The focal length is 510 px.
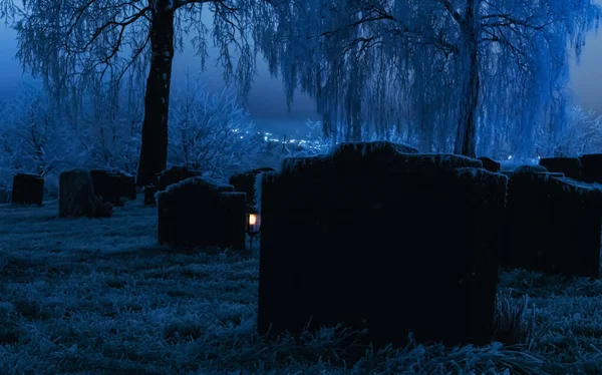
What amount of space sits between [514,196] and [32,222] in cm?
814

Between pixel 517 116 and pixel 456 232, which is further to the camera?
pixel 517 116

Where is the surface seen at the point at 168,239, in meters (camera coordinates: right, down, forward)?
(-1.64, 0.64, 6.30)

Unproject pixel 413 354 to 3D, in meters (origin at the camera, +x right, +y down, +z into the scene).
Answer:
(0.52, 0.76, 2.34)

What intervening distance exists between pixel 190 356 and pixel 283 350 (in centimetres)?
46

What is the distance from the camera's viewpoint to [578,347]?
8.52ft

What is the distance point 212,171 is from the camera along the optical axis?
24.0m

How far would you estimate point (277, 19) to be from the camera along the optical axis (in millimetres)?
12555

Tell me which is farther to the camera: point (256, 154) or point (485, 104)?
point (256, 154)

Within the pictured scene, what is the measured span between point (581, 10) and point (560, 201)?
801 cm

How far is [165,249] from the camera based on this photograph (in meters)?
6.16

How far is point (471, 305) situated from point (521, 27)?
1097 centimetres

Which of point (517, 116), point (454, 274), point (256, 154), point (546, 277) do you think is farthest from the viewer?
point (256, 154)

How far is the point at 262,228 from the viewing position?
2857mm

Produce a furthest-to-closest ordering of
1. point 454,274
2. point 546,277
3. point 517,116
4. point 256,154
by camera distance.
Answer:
point 256,154, point 517,116, point 546,277, point 454,274

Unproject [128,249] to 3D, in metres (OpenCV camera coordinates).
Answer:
(-2.08, 0.75, 6.18)

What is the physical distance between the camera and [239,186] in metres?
10.7

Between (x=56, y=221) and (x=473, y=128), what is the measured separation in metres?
8.69

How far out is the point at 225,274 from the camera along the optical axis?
4.96 m

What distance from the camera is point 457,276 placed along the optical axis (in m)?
2.40

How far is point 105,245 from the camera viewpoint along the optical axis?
21.8ft

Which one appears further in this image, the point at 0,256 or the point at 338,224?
the point at 0,256

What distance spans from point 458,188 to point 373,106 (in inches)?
446
